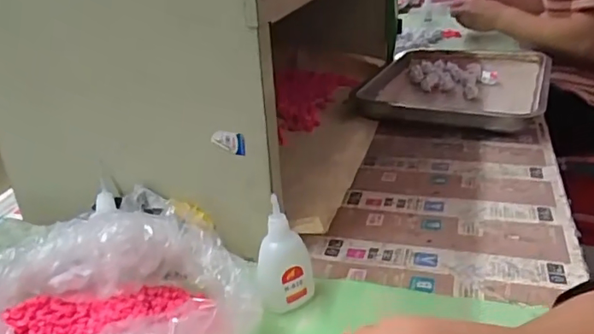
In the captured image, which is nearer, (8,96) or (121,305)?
(121,305)

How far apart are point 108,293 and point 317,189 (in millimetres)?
250

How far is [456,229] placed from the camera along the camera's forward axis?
0.508 metres

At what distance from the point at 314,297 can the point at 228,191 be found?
12.6cm

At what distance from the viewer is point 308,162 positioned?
2.061 feet

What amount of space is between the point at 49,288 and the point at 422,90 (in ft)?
1.984

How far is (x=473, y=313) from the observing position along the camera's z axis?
40.8cm

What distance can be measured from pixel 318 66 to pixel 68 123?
18.62 inches

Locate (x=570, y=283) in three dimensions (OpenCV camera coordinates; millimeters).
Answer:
(222, 94, 429)

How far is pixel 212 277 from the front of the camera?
16.49 inches

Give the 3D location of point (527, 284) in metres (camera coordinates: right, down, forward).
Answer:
(0.187, 0.096, 0.430)

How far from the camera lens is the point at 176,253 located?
16.76 inches

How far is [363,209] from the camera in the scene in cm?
55.5

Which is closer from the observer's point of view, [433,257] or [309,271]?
[309,271]

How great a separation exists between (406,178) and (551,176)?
0.503ft

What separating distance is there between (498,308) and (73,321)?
332 mm

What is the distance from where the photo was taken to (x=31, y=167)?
538 millimetres

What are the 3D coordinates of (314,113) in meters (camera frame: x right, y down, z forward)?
(0.026, -0.077, 0.762)

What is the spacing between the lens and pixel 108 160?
1.668 ft

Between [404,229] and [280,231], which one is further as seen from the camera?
[404,229]

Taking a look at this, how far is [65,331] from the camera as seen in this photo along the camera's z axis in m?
0.414

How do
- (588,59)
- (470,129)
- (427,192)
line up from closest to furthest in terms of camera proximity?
(427,192) → (470,129) → (588,59)

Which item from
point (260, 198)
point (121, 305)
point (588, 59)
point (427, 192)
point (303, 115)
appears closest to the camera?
point (121, 305)
